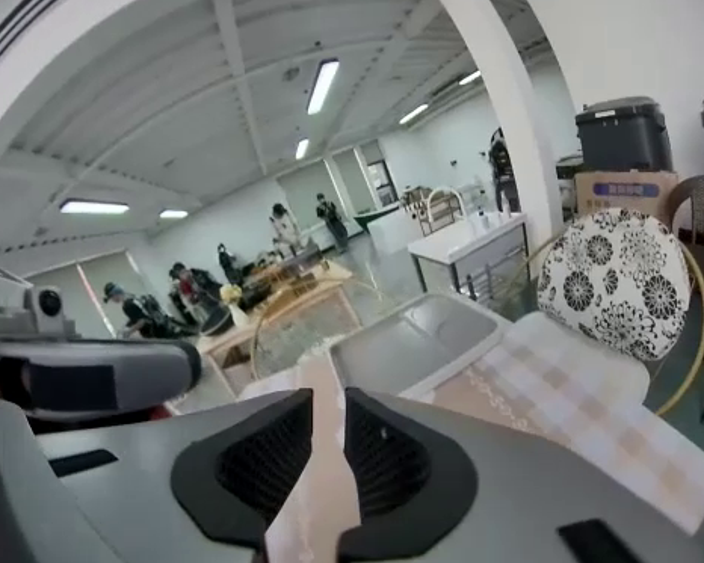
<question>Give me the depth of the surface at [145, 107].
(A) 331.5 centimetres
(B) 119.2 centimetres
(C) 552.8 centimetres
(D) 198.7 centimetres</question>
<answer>B</answer>
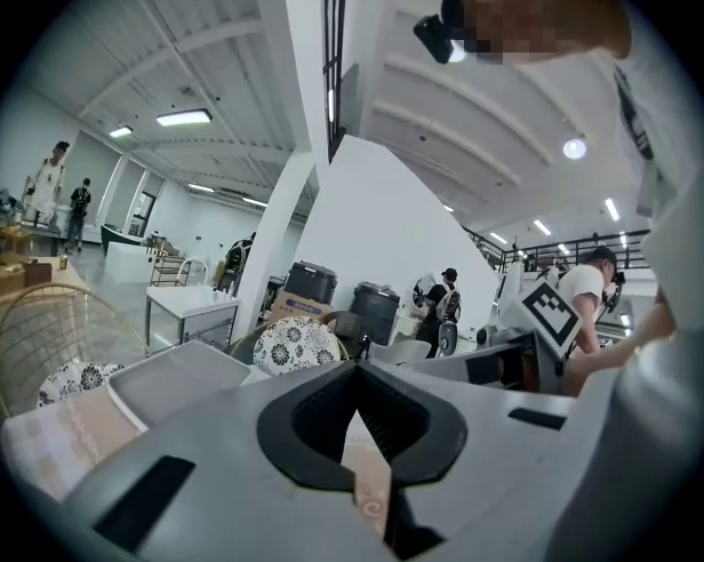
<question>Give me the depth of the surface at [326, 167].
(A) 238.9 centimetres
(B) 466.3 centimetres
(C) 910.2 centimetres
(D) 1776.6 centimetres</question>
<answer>A</answer>
